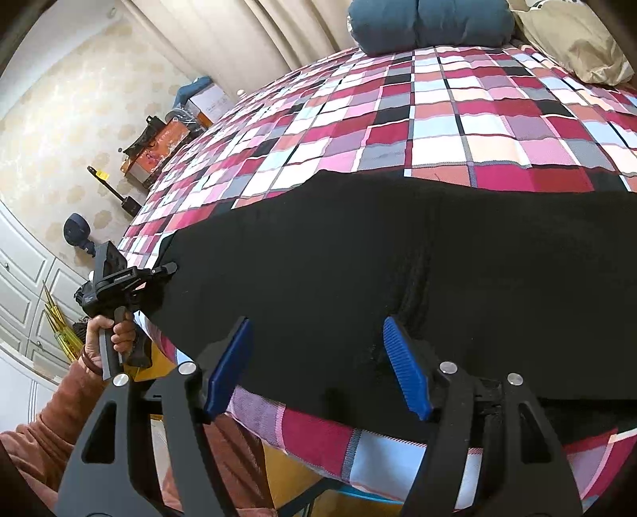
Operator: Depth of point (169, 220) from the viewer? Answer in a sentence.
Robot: Looking through the camera, point (169, 220) is about 542 mm away.
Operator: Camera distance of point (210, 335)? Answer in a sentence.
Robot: From where the picture was taken, point (210, 335) is about 242 mm away.
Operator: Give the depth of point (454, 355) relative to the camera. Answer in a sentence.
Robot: The depth of point (454, 355) is 130 mm.
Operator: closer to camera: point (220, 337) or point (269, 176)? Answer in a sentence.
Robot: Comparing how far point (220, 337) and point (269, 176) are from the camera, the nearer is point (220, 337).
